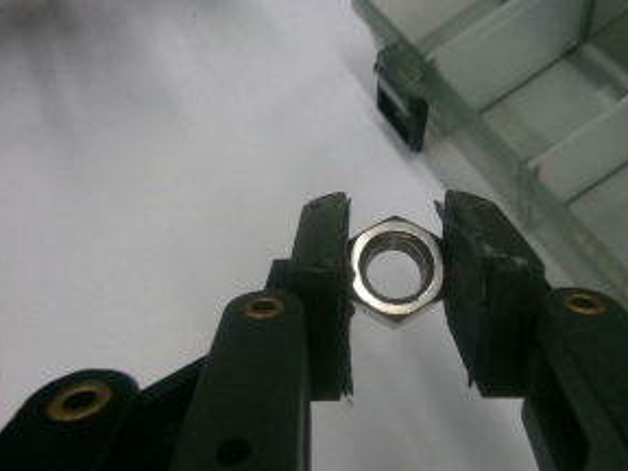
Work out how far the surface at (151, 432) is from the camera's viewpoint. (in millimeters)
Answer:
65 millimeters
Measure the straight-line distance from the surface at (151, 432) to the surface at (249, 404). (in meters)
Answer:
0.018 meters
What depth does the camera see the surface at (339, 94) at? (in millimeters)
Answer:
203 millimeters
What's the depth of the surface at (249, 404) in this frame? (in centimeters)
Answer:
5.5 centimeters
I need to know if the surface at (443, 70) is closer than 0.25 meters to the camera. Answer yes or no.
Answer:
yes
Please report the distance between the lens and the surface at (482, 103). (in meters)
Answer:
0.169 meters
